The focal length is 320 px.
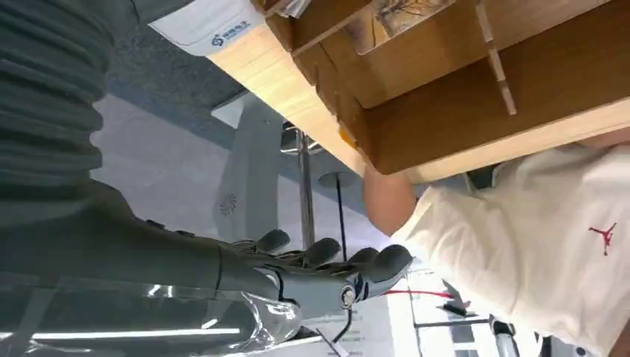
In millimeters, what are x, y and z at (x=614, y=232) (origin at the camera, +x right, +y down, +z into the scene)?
(513, 89, 546)

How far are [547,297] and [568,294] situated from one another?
0.115ft

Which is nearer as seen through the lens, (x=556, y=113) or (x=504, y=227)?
(x=556, y=113)

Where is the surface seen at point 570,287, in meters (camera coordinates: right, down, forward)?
(0.437, 0.183, 0.545)

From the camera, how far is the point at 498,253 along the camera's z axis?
572 millimetres

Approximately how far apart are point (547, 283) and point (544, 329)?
0.086 metres

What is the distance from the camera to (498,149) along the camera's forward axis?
1.703 feet

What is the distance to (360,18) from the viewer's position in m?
0.213

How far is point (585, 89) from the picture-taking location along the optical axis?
0.181 metres

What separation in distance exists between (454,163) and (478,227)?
13.5cm

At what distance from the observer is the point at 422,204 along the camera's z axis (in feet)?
1.957

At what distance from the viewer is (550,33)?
202 mm

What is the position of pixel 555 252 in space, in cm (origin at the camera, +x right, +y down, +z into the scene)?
(41.9, 12.6, 55.7)

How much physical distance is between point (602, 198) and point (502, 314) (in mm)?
265

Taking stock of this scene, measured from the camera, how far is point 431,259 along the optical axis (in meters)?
0.600

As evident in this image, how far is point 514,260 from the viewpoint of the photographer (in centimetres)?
56.5

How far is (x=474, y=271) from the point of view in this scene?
57.4 cm

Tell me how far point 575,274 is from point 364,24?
1.943 feet

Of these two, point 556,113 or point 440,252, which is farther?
point 440,252

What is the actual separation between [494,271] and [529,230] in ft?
0.323
